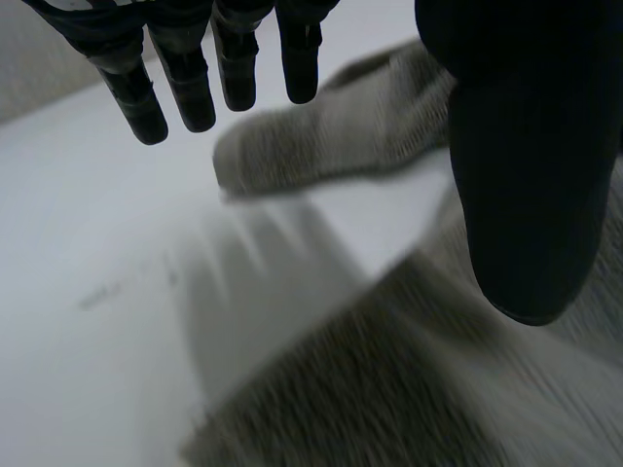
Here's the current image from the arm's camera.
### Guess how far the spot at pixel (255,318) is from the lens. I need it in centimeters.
18.3 cm.

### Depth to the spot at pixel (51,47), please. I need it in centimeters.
60.1 cm.

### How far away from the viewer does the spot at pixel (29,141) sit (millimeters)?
520 mm.

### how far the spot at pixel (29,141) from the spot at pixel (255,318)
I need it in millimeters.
522 mm.

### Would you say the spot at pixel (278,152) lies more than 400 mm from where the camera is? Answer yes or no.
No.

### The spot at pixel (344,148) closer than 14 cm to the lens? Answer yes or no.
No.

